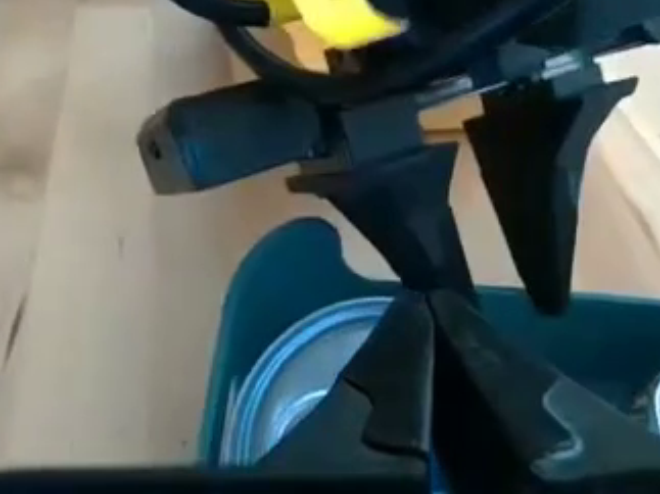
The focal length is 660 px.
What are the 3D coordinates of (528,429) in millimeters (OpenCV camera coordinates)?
(20, 18, 65)

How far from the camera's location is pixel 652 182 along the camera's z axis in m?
0.35

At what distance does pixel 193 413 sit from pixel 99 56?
23.0 cm

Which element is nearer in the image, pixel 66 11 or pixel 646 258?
pixel 646 258

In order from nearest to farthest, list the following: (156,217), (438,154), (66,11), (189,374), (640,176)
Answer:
(438,154) → (189,374) → (156,217) → (640,176) → (66,11)

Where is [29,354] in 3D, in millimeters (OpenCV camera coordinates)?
(-112, 40, 256)

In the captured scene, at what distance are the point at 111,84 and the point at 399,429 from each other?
1.121ft

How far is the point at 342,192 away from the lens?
18.1 cm

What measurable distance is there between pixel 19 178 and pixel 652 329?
280 millimetres

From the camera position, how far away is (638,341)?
0.785 ft

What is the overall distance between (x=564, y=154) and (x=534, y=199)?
0.02 metres

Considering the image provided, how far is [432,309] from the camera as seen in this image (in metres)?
0.10

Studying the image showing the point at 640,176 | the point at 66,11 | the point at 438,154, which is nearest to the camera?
the point at 438,154

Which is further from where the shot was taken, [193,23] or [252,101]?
[193,23]

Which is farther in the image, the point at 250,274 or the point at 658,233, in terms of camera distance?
the point at 658,233

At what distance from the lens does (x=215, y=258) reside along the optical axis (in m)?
0.29

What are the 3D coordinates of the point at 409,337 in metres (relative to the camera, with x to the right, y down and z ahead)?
(0.011, 0.012, 0.086)

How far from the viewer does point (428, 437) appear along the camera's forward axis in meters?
0.07

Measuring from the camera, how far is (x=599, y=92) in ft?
0.63

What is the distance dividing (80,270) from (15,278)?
25 millimetres

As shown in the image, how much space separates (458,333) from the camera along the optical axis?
3.48 inches

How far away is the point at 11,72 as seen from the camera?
1.195ft

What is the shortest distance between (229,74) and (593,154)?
21.0 centimetres
